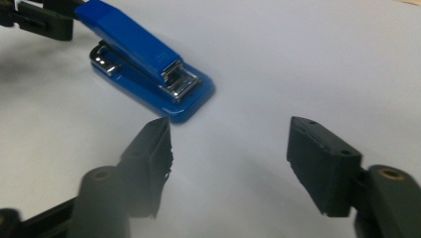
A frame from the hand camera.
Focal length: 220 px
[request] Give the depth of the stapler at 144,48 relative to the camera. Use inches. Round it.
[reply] Estimated at 6 inches.
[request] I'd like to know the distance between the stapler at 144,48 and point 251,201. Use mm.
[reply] Best guess: 131 millimeters.
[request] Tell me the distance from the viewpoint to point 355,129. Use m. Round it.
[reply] 0.14 meters, roughly.
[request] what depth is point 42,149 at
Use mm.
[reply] Its depth is about 173 millimeters.
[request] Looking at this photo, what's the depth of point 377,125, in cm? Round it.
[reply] Close to 14 centimeters.
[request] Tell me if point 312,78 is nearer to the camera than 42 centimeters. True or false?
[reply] true
